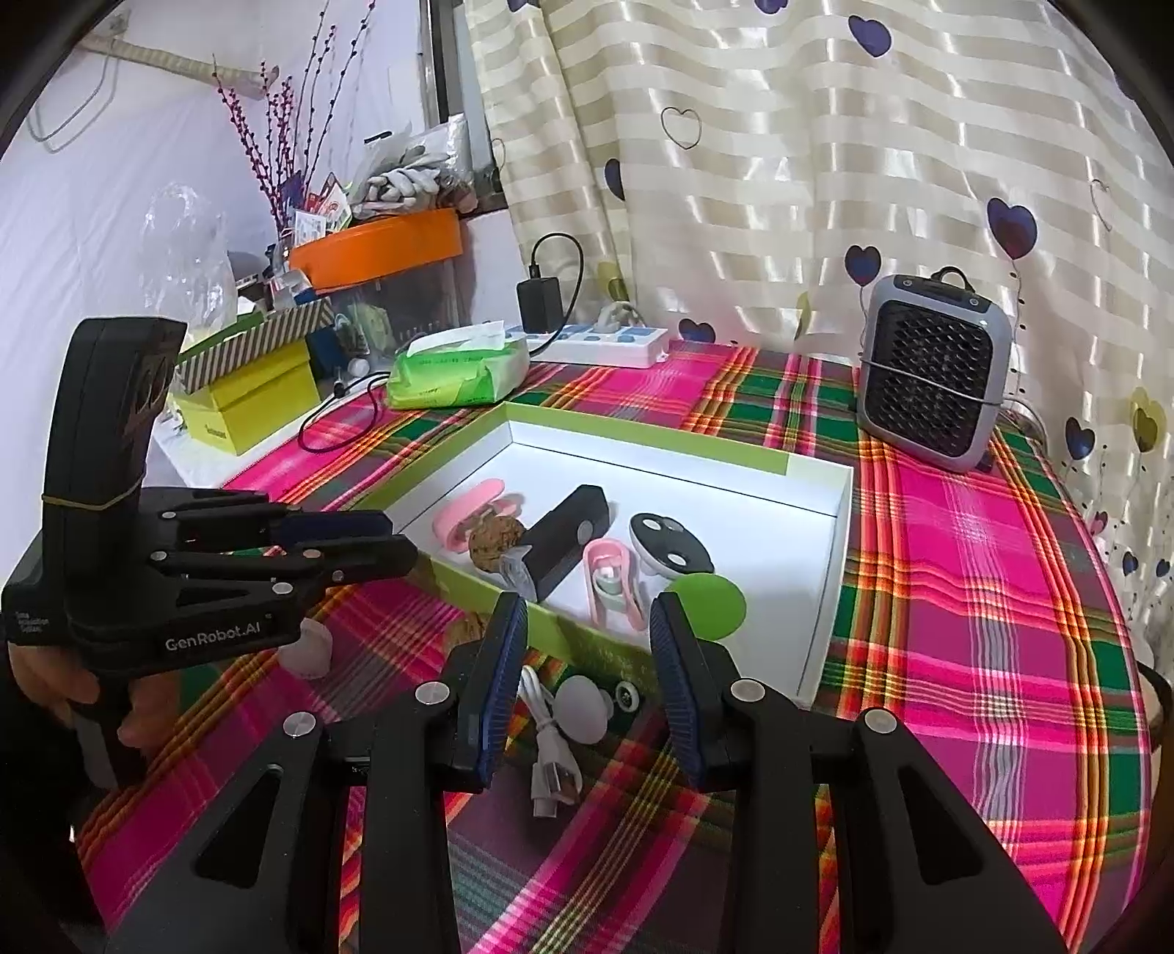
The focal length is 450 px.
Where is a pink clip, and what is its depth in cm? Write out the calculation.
Pixel: (601, 555)
Edges: (588, 591), (633, 581)
Size in the image = sqrt((633 - 588)^2 + (591 - 581)^2) = 46 px
Actual size ≈ 2.1 cm
Distance = focal length * actual size / size in the image = 450 * 2.1 / 46 = 20.5 cm
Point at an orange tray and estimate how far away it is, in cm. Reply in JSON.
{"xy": [385, 246], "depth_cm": 48.2}
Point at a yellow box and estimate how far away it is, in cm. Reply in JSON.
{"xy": [263, 395], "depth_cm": 43.8}
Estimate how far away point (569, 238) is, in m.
0.516
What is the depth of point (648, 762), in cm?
14.2
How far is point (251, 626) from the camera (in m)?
0.103
